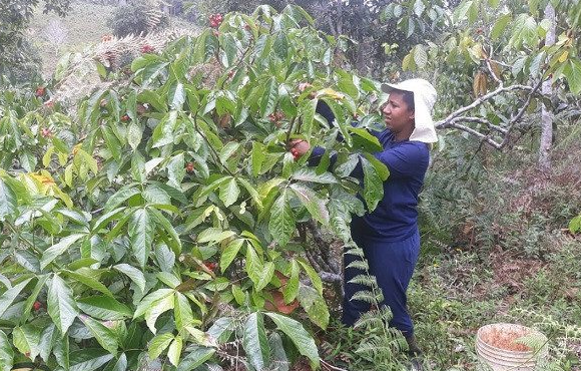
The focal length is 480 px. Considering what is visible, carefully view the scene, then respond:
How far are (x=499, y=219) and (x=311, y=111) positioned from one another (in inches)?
102

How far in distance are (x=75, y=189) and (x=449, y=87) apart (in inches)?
142

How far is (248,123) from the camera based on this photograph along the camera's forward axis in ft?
6.26

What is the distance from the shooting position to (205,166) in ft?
5.19

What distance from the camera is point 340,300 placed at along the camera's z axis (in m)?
2.37

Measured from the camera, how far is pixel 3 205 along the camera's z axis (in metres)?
1.27

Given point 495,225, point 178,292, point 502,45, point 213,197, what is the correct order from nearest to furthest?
point 178,292, point 213,197, point 495,225, point 502,45

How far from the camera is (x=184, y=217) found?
172 cm

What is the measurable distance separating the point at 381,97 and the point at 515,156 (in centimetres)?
290

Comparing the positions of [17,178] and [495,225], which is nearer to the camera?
[17,178]

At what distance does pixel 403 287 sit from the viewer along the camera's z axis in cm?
217

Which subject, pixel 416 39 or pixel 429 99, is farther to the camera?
pixel 416 39

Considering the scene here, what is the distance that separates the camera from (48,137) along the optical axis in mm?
2190

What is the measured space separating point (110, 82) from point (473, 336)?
83.0 inches

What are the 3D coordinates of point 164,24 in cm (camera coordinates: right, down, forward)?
(-172, -220, 639)

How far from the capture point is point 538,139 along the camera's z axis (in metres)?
4.96

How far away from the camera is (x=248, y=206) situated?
1.76 m

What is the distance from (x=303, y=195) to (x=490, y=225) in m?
2.42

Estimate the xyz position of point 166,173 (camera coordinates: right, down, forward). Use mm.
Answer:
(-440, -41, 1676)

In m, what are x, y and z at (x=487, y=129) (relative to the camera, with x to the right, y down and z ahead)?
(1.48, -0.42, 3.64)

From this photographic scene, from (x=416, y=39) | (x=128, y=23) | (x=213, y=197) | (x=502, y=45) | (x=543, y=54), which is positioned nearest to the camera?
(x=213, y=197)

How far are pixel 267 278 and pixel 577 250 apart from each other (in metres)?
2.68

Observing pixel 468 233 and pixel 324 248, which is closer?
pixel 324 248
